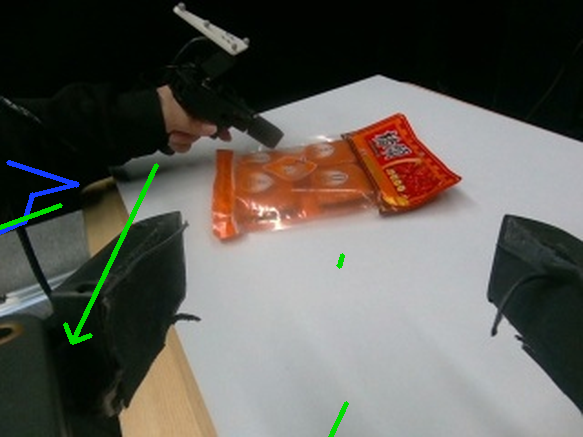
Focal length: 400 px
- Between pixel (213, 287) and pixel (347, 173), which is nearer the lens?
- Pixel (213, 287).
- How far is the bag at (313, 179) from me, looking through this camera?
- Approximately 42.9cm.
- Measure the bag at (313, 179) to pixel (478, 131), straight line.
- Approximately 24.8cm.
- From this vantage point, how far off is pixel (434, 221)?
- Approximately 38.3cm.
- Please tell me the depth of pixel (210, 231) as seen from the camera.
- Approximately 41.2cm.
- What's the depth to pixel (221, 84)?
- Approximately 45.6cm.
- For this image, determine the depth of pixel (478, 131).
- Approximately 51.5cm.
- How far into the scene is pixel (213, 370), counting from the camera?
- Approximately 28.3cm.
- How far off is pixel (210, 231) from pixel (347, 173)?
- Approximately 15.9cm.
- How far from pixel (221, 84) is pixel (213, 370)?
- Approximately 31.6cm.
